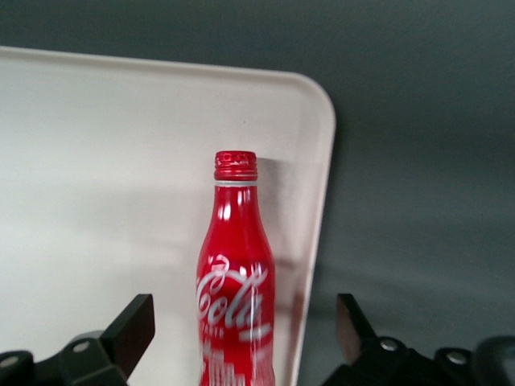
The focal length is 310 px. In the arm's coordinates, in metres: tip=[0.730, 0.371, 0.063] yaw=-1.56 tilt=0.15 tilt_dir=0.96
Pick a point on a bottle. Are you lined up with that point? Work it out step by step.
Bottle: at (236, 273)
Spot straight below the gripper: (251, 279)
Gap right in the image ≈ -0.008 m
Gap up in the image ≈ 0.004 m
Image right, in the arm's axes = (cos(yaw), sin(yaw)) = (cos(-1.56), sin(-1.56)) = (0.011, -1.000)
Image up, in the arm's axes = (-sin(yaw), cos(yaw)) = (1.000, 0.011)
Move = gap right × image right + gap up × image up = -0.008 × (0.011, -1.000) + 0.004 × (1.000, 0.011) = (0.004, 0.008) m
Target = tip + move = (0.730, 0.371) + (0.004, 0.008) = (0.734, 0.379) m
Length of the move = √(0.004² + 0.008²) = 0.009 m
Lined up (within 0.02 m)? 0.009 < 0.02, so yes
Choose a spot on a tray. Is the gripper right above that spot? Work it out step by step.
Tray: at (105, 161)
Spot straight below the gripper: (251, 279)
Gap right in the image ≈ -0.128 m
Gap up in the image ≈ 0.078 m
Image right, in the arm's axes = (cos(yaw), sin(yaw)) = (cos(-1.56), sin(-1.56)) = (0.011, -1.000)
Image up, in the arm's axes = (-sin(yaw), cos(yaw)) = (1.000, 0.011)
Move = gap right × image right + gap up × image up = -0.128 × (0.011, -1.000) + 0.078 × (1.000, 0.011) = (0.077, 0.129) m
Target = tip + move = (0.730, 0.371) + (0.077, 0.129) = (0.807, 0.500) m
Length of the move = √(0.077² + 0.129²) = 0.150 m
Lined up (within 0.02 m)? 0.150 ≥ 0.02, so no
